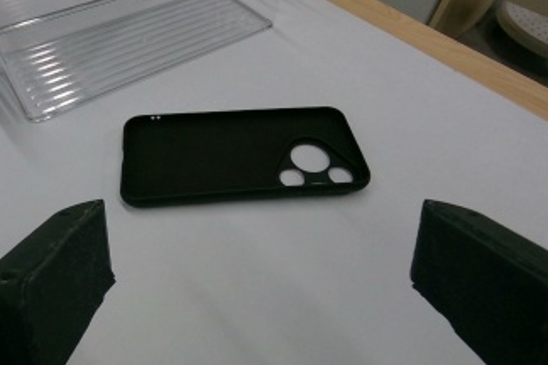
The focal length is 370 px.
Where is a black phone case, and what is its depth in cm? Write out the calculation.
Position in the image: (205, 156)
Endpoints: (123, 162), (358, 146)
Span in pixels = sqrt((358 - 123)^2 + (162 - 146)^2) = 236 px
Real span ≈ 17.1 cm
Depth = focal length * real span / span in pixels = 370 * 17.1 / 236 = 26.8 cm
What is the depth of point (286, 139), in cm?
27.7
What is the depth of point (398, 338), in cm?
19.7
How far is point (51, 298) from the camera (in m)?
0.069
